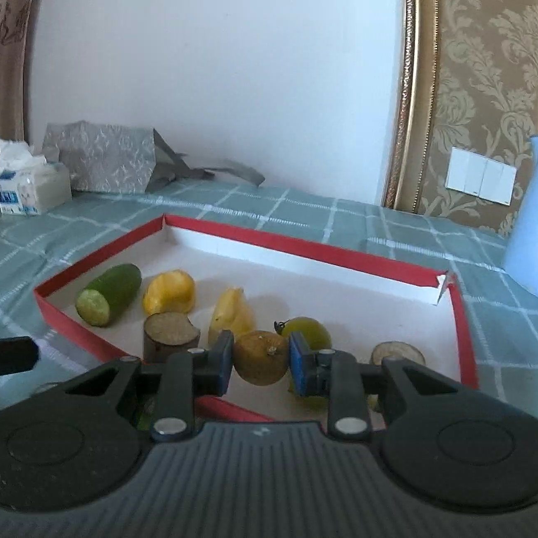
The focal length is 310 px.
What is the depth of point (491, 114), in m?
0.458
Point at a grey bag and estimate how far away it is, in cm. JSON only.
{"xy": [103, 157], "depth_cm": 49.5}
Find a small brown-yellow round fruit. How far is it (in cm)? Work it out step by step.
Location: (259, 351)
Edges: (260, 330), (260, 385)
Size in pixels = 385 - 330 = 55 px
Physical size: about 2.3 cm
Distance from the camera = focal length * physical size / size in pixels = 310 * 2.3 / 55 = 13.0 cm
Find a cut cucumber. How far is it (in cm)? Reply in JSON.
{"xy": [112, 292], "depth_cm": 21.8}
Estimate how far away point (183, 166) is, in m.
0.605
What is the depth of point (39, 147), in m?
0.906
